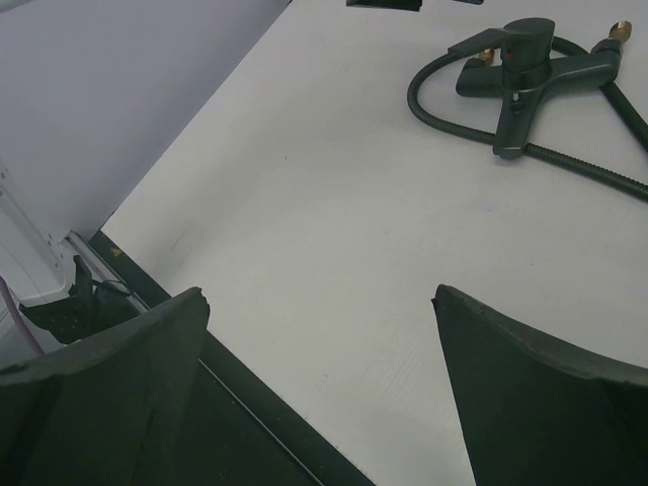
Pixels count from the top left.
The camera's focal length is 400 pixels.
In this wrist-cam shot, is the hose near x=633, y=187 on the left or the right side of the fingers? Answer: right
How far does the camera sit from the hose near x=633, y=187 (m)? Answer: approx. 0.376 m
